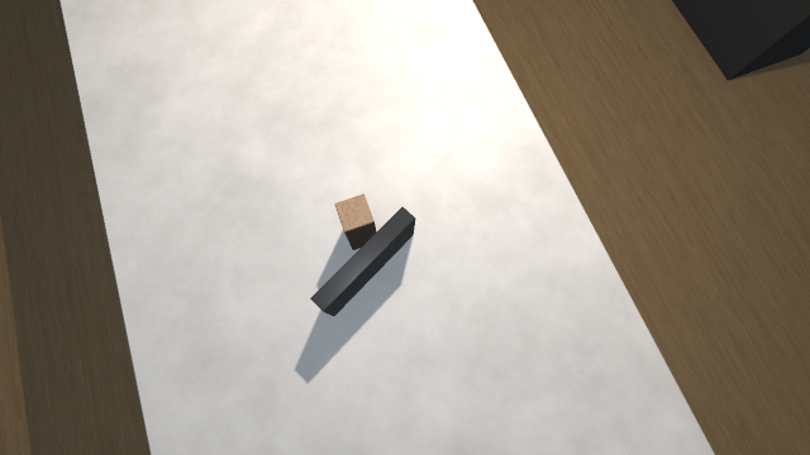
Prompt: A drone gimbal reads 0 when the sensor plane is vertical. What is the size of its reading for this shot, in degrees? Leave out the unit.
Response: 74

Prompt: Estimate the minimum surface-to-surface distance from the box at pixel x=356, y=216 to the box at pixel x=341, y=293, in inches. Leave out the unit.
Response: 0.2

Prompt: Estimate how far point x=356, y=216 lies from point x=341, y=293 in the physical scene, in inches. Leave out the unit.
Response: 2.8

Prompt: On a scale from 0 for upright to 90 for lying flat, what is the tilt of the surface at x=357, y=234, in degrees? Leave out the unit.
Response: 1

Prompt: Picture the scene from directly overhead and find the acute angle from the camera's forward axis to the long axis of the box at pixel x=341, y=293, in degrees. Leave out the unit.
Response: 40

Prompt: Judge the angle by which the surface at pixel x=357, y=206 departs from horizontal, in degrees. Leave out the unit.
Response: 0

